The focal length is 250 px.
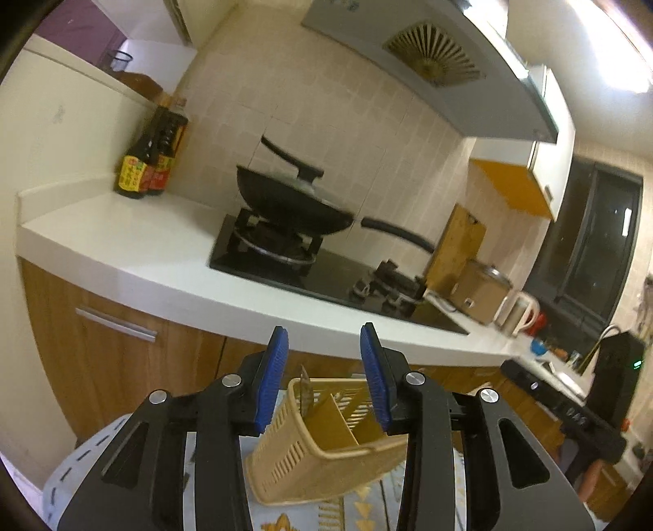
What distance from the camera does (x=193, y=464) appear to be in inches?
6.82

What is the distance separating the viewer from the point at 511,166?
814 mm

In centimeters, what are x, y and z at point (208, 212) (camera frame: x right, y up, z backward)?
(-34.9, 17.3, -67.4)

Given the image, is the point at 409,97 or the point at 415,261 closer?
the point at 409,97

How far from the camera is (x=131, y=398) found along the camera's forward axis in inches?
12.32

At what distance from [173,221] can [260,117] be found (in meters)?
0.489

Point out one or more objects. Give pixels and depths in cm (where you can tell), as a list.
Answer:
- tan slatted utensil basket (327,445)
- patterned cloth (359,507)
- spoon (305,393): 18.8 cm
- kitchen desk (135,249): 29.1 cm

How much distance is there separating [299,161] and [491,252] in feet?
4.378

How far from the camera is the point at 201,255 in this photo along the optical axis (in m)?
0.386

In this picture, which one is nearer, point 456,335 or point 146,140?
point 146,140

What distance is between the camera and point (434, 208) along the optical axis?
3.489ft

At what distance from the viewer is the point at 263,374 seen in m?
0.082

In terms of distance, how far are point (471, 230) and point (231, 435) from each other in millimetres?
1399

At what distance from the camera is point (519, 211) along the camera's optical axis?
46.25 inches

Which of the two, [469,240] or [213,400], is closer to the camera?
[213,400]

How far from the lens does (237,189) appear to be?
788 mm

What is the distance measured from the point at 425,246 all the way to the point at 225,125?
2.374ft

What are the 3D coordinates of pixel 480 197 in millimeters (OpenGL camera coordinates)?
(830, 397, -1125)
